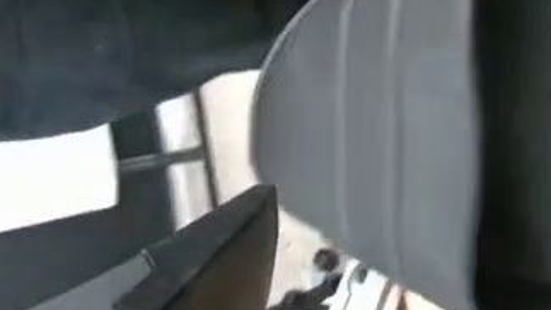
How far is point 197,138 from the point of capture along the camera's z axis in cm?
207.0

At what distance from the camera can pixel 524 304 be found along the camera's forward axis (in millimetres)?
151

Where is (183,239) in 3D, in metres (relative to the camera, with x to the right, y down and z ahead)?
(-0.013, 0.012, 0.083)

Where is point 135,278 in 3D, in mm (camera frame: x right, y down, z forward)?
(-16, 15, 72)

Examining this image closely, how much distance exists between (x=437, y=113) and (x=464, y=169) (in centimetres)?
1.5

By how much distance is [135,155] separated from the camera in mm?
2186

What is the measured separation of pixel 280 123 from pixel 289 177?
2.0cm

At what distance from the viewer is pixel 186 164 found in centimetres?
216.1

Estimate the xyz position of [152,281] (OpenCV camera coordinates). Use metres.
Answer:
(-0.014, 0.015, 0.070)

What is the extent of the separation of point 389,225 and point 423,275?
0.016 m

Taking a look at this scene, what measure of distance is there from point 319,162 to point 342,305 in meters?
0.082

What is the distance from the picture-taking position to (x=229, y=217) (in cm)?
9.0

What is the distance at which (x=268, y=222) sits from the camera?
9.8cm

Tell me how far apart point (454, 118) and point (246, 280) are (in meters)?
0.060

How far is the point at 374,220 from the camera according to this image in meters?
0.158

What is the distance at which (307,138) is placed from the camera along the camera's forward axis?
187mm

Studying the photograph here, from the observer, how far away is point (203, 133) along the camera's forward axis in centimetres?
202.7
